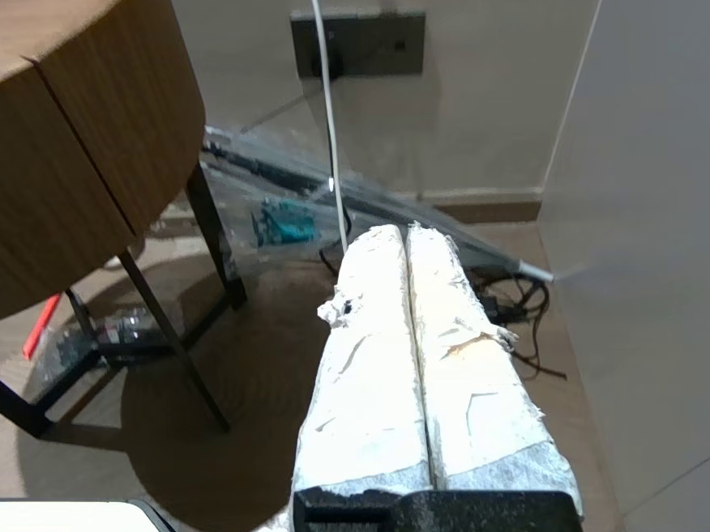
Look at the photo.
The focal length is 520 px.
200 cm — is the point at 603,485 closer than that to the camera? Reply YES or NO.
YES.
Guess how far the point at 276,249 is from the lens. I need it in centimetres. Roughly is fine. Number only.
79
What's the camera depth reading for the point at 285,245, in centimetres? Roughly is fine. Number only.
78
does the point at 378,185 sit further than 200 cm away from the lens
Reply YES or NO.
NO.
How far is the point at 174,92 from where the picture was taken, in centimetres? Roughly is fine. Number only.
41
